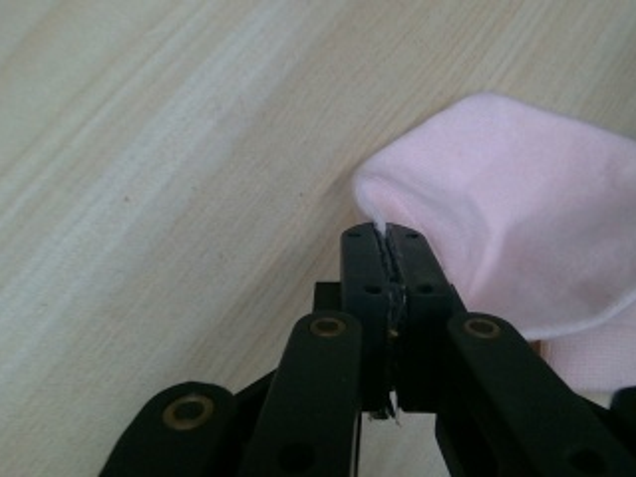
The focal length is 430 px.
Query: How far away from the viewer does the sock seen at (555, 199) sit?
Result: 11.6 centimetres
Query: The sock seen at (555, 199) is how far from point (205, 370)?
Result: 10.6 centimetres
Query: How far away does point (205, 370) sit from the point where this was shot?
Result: 11.5 centimetres
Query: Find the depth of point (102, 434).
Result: 11.1 centimetres
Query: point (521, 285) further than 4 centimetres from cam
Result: yes
